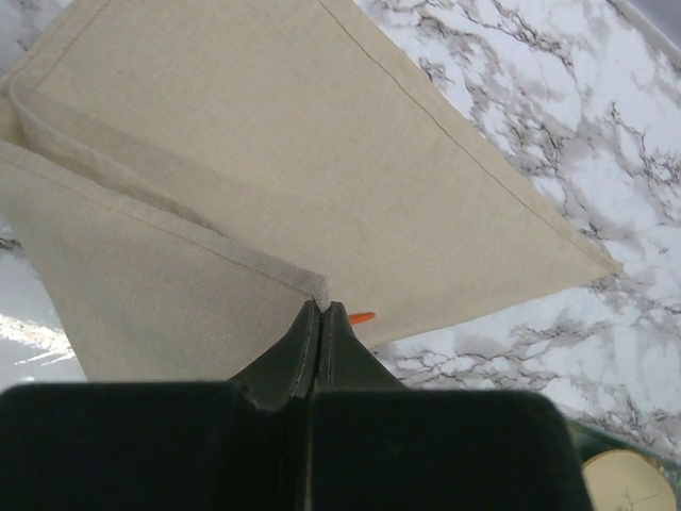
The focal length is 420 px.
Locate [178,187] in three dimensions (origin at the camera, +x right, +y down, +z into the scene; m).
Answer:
(-0.109, -0.048, 0.275)

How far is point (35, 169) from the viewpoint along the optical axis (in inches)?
9.36

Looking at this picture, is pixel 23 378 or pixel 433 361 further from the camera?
pixel 433 361

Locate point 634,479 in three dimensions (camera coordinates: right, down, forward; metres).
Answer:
(0.301, 0.226, 0.426)

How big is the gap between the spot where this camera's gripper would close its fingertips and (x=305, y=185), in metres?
0.176

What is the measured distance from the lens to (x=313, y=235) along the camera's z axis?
0.313 metres

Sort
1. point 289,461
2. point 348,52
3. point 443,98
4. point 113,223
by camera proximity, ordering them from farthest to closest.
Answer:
1. point 443,98
2. point 348,52
3. point 113,223
4. point 289,461

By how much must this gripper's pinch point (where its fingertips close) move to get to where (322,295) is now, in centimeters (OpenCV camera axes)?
(-0.2, -0.5, 1.9)

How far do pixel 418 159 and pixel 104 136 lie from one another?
226mm

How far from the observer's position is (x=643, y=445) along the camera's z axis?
1.519 feet

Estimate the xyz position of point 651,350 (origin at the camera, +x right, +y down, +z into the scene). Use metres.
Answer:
(0.340, 0.099, 0.454)

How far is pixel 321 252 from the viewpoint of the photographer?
316 millimetres

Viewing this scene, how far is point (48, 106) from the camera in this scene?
25.4cm

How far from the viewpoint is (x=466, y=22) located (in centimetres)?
34.4

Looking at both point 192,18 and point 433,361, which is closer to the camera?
point 192,18

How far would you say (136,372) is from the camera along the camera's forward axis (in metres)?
0.250

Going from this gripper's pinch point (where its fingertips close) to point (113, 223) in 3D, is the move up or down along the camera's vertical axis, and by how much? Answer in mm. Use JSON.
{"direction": "up", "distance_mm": 40}

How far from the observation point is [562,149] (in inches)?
15.33

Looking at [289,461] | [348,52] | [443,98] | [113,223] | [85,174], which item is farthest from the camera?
[443,98]

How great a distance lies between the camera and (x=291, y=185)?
0.304 meters

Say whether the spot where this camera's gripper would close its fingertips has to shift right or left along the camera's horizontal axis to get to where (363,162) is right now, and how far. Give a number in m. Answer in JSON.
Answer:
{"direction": "right", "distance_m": 0.022}

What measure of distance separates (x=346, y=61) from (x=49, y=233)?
0.756 ft

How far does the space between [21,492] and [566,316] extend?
1.482 ft

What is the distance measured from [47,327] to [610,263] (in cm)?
48.4

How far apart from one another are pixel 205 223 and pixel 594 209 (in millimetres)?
365

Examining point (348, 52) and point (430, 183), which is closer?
point (348, 52)

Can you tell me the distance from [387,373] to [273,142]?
9.64 inches
